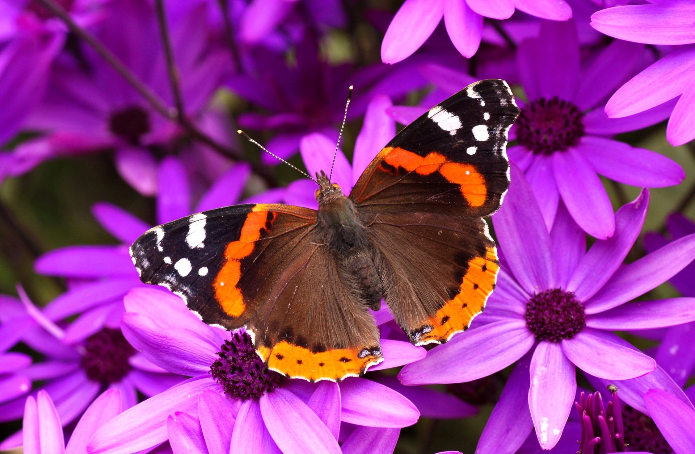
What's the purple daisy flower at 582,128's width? Just about 3.5 centimetres.
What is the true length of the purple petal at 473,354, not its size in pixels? It comes to about 2.0 centimetres.
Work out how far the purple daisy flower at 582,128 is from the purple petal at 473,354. About 4.6 centimetres, straight-line.
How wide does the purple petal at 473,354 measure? I'd say 0.6 centimetres.
